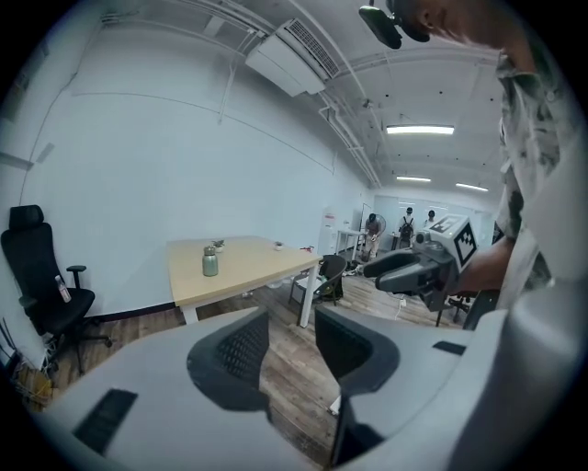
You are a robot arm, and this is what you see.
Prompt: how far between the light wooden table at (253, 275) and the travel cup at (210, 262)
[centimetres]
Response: around 23.9 centimetres

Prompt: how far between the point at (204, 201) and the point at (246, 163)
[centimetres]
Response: around 78.7 centimetres

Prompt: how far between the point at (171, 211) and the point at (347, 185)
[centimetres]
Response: around 475.3 centimetres

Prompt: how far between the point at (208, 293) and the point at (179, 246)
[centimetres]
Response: around 83.8 centimetres

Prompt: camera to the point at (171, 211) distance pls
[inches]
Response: around 46.4 inches

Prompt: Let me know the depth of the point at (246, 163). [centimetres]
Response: around 173.7 centimetres

